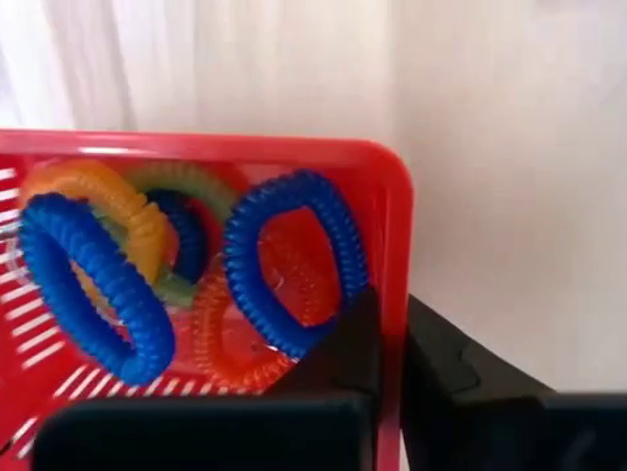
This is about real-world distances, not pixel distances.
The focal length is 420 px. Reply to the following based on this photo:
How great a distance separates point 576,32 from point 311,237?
102 mm

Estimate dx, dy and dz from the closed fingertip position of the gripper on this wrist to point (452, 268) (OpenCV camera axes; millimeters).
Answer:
(29, -7, 36)

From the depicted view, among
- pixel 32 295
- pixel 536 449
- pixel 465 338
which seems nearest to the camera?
pixel 536 449

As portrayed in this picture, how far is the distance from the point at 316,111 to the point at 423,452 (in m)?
0.106

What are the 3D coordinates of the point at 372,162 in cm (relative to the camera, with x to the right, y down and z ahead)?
(1.0, -1.2, 7.1)

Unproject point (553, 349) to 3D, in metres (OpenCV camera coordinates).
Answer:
(0.085, 0.040, 0.143)

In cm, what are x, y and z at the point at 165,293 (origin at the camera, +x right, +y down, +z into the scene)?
(-4.8, 1.9, 14.2)

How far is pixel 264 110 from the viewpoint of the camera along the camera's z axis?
145 millimetres

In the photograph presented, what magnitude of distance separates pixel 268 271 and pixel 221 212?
24mm

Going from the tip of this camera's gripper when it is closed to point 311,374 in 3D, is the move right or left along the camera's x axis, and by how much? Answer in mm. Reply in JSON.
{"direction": "left", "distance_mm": 19}

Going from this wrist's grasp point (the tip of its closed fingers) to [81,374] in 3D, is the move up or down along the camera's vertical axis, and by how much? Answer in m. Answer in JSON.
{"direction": "down", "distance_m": 0.038}

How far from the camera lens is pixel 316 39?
13.6 cm

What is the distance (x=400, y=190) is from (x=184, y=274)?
94 millimetres

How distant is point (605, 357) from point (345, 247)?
10.3cm

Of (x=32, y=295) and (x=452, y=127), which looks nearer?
(x=452, y=127)

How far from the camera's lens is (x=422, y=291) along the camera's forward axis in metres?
0.148

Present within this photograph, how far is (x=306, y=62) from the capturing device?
0.454ft

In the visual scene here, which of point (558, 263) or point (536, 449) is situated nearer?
point (536, 449)

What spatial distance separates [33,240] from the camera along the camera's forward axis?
4.76 inches

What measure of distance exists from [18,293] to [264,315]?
0.343 feet

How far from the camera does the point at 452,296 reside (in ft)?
0.480

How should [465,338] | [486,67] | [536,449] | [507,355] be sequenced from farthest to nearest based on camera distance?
1. [507,355]
2. [486,67]
3. [465,338]
4. [536,449]

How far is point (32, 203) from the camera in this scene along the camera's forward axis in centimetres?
11.7

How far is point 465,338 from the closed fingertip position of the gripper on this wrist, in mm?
35

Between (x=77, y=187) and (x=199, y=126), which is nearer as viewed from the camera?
(x=77, y=187)

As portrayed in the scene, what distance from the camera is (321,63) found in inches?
5.41

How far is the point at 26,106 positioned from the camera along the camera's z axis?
16.4cm
